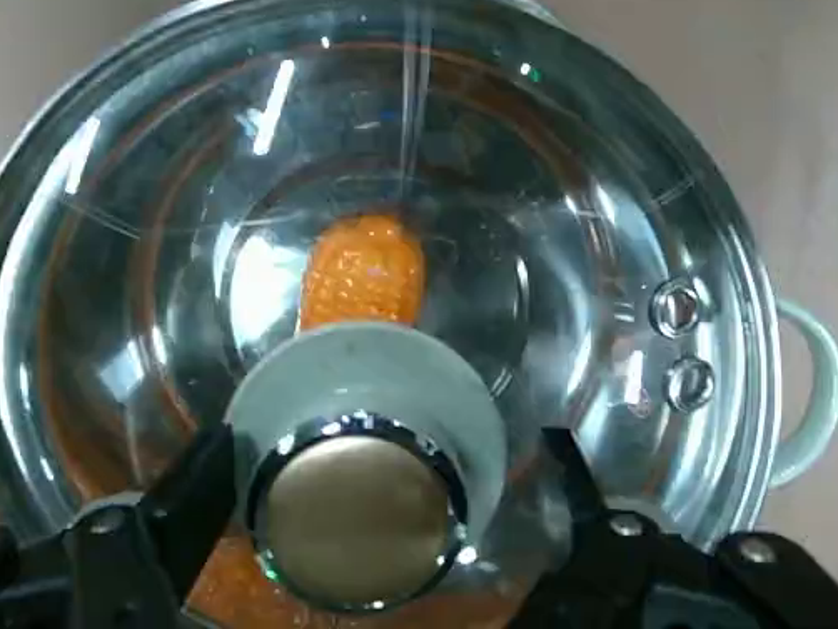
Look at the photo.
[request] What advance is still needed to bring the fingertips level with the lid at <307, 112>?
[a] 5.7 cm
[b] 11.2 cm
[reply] [a]
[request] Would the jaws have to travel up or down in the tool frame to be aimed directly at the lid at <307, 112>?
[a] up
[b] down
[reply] [a]
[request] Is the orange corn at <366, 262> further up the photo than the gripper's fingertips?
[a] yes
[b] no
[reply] [a]
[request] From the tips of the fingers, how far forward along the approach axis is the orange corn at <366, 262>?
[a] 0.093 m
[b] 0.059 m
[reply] [b]
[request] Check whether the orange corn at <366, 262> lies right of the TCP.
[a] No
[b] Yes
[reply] [a]
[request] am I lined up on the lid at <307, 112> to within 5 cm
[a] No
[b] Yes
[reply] [a]
